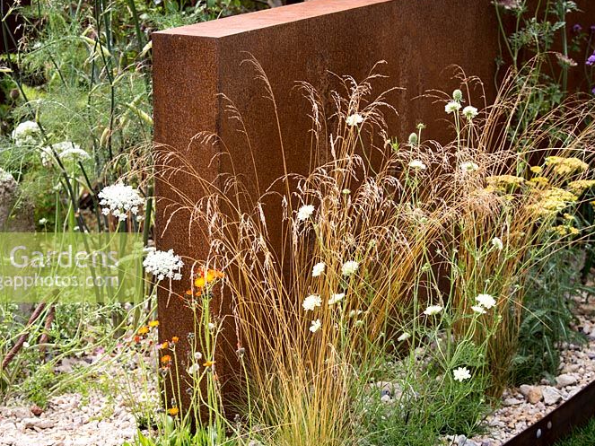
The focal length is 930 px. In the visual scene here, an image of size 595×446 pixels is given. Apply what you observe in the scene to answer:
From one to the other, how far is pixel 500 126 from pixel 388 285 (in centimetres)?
186

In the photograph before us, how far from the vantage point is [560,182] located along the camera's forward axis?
4.11 meters

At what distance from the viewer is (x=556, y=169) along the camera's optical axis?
4.06 metres

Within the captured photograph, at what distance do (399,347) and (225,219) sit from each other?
4.62 feet

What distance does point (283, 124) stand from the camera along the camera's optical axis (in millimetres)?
3624

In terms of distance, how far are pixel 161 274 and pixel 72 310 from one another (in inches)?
46.5

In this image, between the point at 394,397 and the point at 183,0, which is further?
the point at 183,0

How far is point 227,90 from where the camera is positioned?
332cm

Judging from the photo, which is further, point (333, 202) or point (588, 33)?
point (588, 33)

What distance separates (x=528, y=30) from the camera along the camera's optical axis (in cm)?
488

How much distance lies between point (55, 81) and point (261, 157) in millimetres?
1865

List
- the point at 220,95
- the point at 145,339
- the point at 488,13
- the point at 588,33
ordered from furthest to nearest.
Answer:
the point at 588,33, the point at 488,13, the point at 145,339, the point at 220,95

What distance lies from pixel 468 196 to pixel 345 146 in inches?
26.3

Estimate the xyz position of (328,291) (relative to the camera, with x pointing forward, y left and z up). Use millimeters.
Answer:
(3388, -114, -248)

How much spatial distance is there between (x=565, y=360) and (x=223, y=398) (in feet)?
5.89

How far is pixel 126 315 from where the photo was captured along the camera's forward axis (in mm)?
4271

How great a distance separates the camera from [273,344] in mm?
3717

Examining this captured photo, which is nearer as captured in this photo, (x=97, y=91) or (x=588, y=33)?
(x=97, y=91)

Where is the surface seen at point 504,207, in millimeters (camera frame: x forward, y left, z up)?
(3581, -794, 58)

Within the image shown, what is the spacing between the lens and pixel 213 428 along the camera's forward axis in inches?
133

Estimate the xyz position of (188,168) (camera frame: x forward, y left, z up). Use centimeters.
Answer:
(343, 40, 20)

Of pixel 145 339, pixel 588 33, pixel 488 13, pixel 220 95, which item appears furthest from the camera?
pixel 588 33

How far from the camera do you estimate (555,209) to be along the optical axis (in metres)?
3.79
